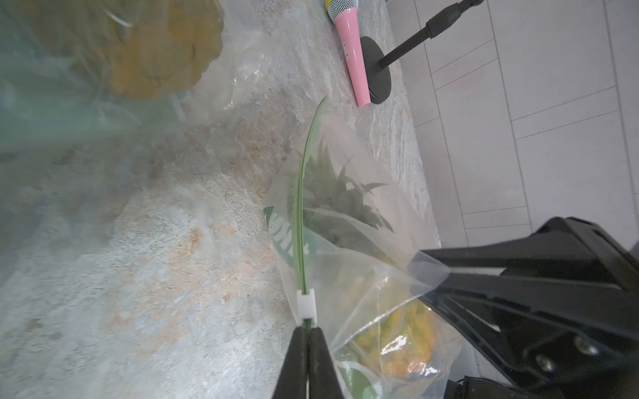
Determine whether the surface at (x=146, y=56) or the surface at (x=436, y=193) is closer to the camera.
Measured from the camera, the closer of the surface at (x=146, y=56) and the surface at (x=436, y=193) is the surface at (x=146, y=56).
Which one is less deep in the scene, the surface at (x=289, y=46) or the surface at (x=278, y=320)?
Out of the surface at (x=289, y=46) and the surface at (x=278, y=320), closest to the camera is the surface at (x=278, y=320).
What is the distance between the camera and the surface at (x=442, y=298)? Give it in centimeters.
The range from the camera to the surface at (x=442, y=298) is 14.2 cm.
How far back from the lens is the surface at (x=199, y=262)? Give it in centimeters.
The camera is separated from the surface at (x=199, y=262) by 19.7 cm.
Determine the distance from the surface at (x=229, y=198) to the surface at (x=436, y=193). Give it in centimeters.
The real-world distance between the surface at (x=229, y=198) and the surface at (x=436, y=193) is approximately 56.1 cm.
